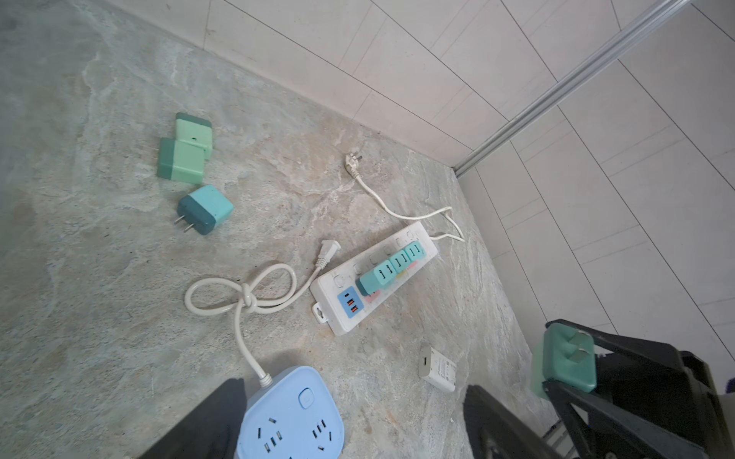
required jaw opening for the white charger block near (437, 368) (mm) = 66
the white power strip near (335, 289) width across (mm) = 76
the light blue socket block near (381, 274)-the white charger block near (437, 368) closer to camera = light blue socket block
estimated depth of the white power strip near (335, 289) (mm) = 345
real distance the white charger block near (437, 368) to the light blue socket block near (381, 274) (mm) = 180
